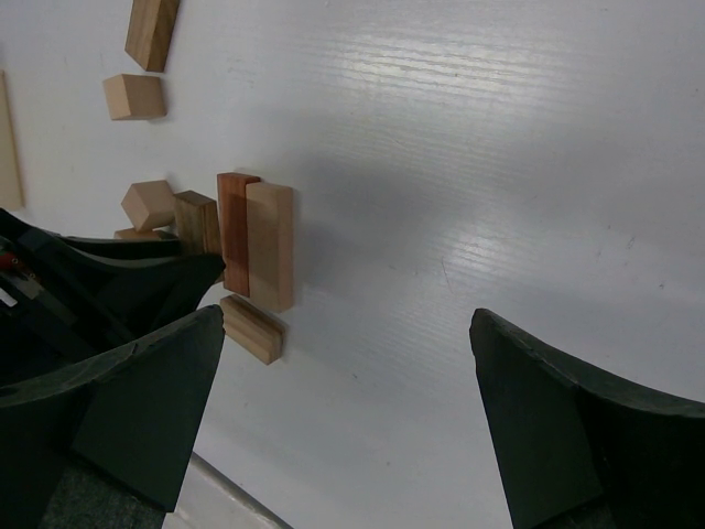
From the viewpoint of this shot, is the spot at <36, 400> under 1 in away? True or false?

False

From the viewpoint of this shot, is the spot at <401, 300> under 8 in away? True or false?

False

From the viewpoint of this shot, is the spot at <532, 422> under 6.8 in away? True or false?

True

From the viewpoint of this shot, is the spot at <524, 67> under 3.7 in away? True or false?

False

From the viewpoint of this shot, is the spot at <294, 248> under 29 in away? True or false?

True

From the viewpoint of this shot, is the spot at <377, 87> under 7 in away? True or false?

False

